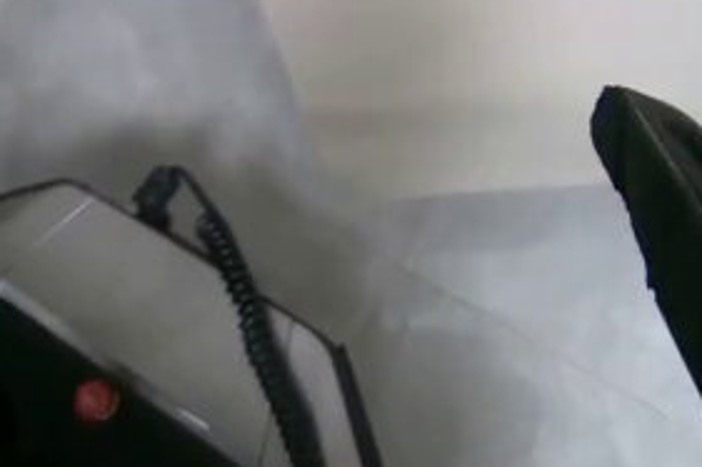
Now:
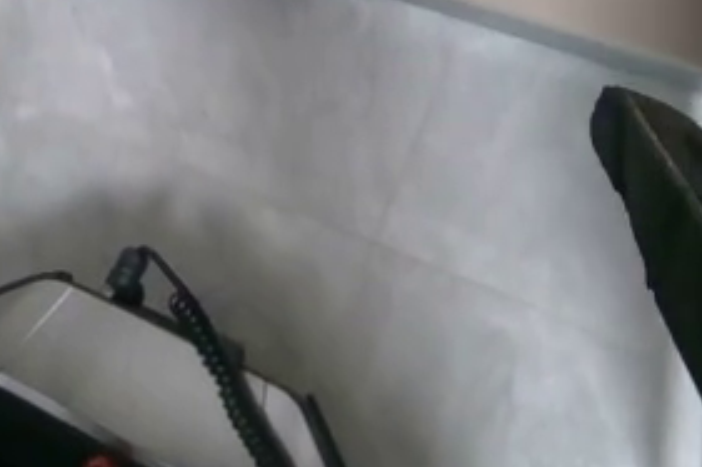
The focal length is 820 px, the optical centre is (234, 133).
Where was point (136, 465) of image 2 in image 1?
[136, 396]
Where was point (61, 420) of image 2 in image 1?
[59, 338]
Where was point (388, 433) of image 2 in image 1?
[422, 401]
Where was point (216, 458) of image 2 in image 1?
[226, 396]
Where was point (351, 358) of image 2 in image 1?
[389, 314]
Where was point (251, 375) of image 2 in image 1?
[279, 317]
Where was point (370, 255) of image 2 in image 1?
[424, 205]
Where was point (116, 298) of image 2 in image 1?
[140, 215]
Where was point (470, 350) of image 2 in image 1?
[527, 320]
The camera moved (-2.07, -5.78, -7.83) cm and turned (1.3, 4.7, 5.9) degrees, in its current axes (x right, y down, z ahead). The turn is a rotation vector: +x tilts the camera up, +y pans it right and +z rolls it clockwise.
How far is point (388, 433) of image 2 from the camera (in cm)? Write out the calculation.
Same point in image 1: (422, 401)
Lens distortion: small
Without the rotation = (422, 401) rotated by (-1.3, -4.7, -5.9) degrees = (381, 400)
Parallax in y = 400 - 433 = -33 px
Pixels from centre = 400 - 133 = 267 px
Depth = (focal length * move down - pixels from centre * move ahead) / parallax = (820 * (-5.78) - 267 * (-7.83)) / (-33) = (-4739.6 - (-2090.61)) / (-33) = -2648.99 / (-33) = 80.3 cm
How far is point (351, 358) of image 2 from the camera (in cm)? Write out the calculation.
Same point in image 1: (389, 314)
Lens distortion: small
Without the rotation = (389, 314) rotated by (-1.3, -4.7, -5.9) degrees = (339, 318)
Parallax in y = 318 - 358 = -40 px
Pixels from centre = 318 - 133 = 185 px
Depth = (focal length * move down - pixels from centre * move ahead) / parallax = (820 * (-5.78) - 185 * (-7.83)) / (-40) = (-4739.6 - (-1448.55)) / (-40) = -3291.05 / (-40) = 82.3 cm
